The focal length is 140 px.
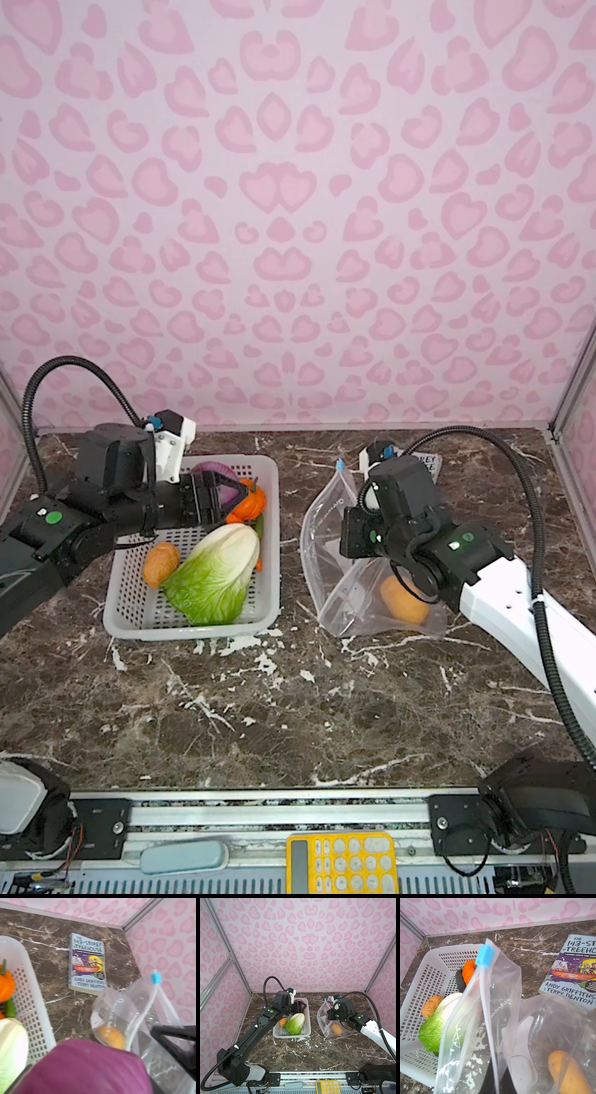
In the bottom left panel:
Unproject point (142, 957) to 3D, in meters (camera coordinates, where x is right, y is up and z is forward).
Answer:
(0.230, 0.192, 0.795)

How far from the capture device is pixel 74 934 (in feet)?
1.629

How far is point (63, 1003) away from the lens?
41.1cm

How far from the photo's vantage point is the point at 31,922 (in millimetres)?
424

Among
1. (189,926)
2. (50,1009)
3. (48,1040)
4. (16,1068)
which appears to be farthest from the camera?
(189,926)

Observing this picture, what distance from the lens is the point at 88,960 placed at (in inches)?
19.42

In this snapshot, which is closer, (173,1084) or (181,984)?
(173,1084)

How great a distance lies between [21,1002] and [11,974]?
0.061m

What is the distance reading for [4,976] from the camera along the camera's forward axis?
0.259 m

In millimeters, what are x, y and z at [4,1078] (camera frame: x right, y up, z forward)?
(-138, -112, 201)

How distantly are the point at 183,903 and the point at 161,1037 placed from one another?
631mm

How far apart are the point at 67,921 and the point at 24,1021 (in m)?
0.391

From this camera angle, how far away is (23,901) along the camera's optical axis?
0.427 meters

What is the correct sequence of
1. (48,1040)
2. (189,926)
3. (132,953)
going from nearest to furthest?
(48,1040) → (189,926) → (132,953)

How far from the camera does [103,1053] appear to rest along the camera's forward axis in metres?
0.067

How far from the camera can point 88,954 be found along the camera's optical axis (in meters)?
0.502

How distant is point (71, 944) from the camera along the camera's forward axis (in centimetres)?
48.0

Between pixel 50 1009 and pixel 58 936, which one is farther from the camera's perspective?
pixel 58 936

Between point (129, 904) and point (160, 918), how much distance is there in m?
0.159

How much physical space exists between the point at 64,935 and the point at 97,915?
23.0 centimetres

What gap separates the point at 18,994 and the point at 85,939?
319 mm

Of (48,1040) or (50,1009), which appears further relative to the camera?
(50,1009)

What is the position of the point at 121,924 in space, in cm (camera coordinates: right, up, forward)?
(12.3, 36.3, 78.2)
